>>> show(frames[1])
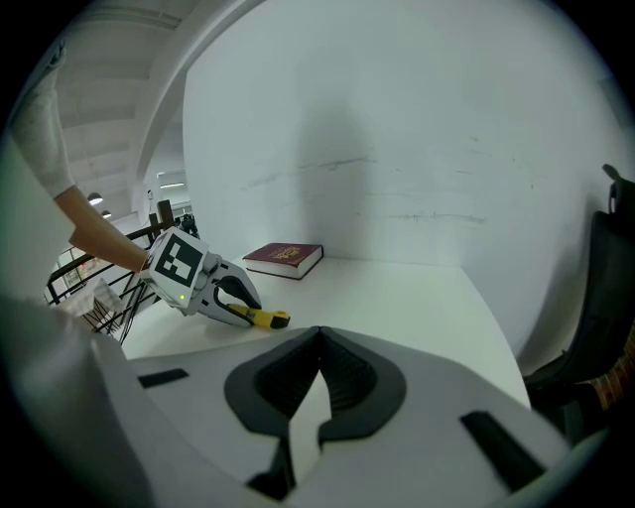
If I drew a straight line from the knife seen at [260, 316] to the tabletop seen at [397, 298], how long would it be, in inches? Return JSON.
{"answer_in": 10.6}
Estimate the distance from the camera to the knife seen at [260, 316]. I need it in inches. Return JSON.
{"answer_in": 9.6}
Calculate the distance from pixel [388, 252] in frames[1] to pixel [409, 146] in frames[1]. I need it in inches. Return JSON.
{"answer_in": 11.5}
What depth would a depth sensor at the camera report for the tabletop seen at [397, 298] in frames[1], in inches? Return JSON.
{"answer_in": 11.1}
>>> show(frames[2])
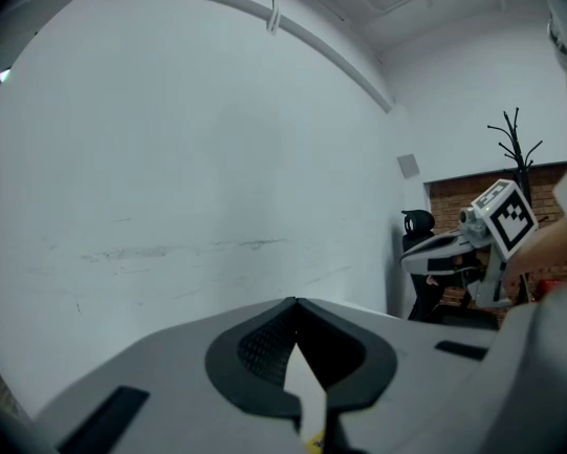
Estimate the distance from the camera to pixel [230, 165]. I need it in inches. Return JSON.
{"answer_in": 15.4}
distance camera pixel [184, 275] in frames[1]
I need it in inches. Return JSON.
{"answer_in": 6.2}
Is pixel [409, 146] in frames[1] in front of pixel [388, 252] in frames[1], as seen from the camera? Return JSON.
{"answer": true}
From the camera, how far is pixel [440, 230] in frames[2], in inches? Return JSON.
{"answer_in": 43.0}
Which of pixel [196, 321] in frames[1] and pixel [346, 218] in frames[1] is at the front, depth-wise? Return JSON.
{"answer": "pixel [196, 321] in frames[1]"}
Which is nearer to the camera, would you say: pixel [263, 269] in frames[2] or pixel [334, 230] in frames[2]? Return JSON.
{"answer": "pixel [263, 269] in frames[2]"}
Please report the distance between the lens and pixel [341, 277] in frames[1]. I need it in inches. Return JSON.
{"answer_in": 15.2}
